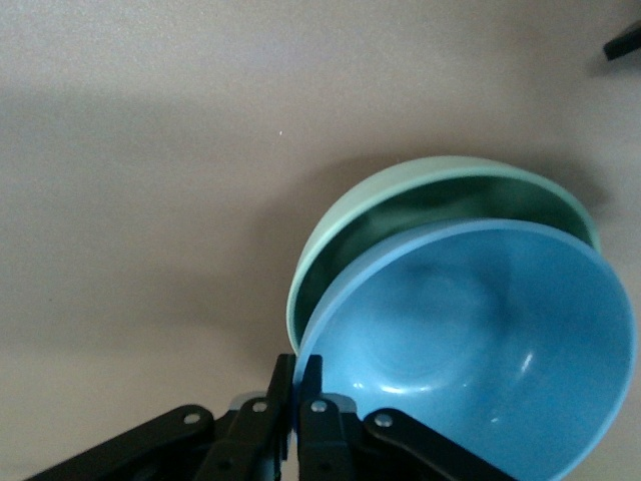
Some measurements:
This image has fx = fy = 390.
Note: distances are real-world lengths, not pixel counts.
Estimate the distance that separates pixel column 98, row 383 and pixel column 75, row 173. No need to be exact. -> Roughly 13cm.
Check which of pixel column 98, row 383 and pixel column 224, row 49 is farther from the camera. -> Pixel column 98, row 383.
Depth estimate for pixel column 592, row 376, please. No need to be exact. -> Roughly 16cm.
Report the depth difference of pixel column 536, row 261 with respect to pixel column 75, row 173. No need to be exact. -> Roughly -3cm.
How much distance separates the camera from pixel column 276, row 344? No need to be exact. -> Roughly 24cm.
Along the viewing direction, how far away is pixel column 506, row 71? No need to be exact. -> Roughly 19cm.
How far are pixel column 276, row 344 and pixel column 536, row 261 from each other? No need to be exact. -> Roughly 15cm.
